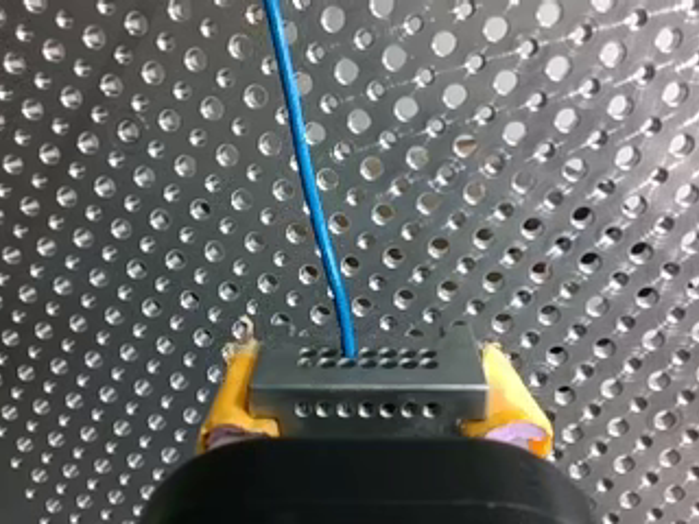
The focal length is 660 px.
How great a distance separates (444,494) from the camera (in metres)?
0.076

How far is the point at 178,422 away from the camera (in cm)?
33.5

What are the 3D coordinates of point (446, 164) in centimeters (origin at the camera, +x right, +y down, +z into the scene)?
(4.0, -4.0, 27.4)

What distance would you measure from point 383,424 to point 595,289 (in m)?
0.196

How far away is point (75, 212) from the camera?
30.7 cm

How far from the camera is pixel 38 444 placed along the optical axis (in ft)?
1.160

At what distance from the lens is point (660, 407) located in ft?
0.960

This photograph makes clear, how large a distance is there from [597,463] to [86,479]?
0.264 m

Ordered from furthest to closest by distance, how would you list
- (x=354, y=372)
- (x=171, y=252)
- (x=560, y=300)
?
1. (x=171, y=252)
2. (x=560, y=300)
3. (x=354, y=372)

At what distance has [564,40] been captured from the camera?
252 mm

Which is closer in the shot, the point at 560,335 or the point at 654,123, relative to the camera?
the point at 654,123

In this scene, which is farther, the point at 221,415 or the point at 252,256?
the point at 252,256

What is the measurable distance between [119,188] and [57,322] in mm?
79

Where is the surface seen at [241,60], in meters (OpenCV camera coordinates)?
(-0.044, -0.083, 0.273)

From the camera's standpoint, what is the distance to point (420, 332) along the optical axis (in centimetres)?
30.0

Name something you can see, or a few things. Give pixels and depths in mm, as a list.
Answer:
- grey connector (368, 394): 111 mm

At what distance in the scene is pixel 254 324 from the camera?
311 mm

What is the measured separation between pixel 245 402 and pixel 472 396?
0.132 ft
